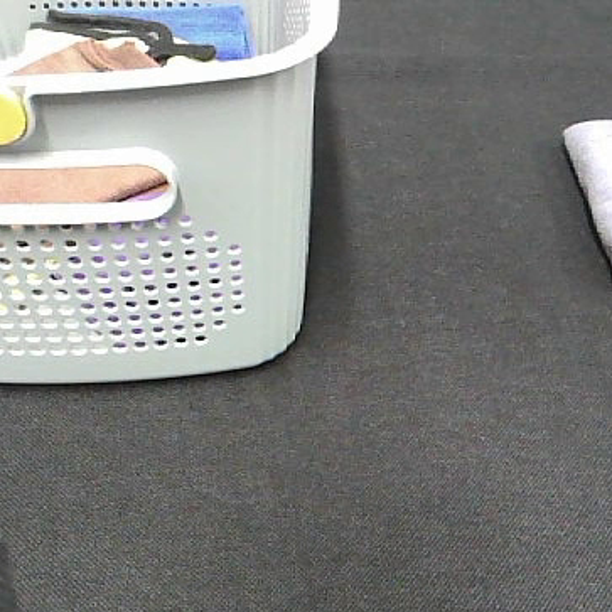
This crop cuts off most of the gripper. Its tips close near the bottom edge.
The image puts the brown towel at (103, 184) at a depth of 14.4 inches.
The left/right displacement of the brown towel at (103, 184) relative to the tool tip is 3.8 inches left.
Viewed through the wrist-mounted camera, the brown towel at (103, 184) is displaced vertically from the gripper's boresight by 0.7 inches up.
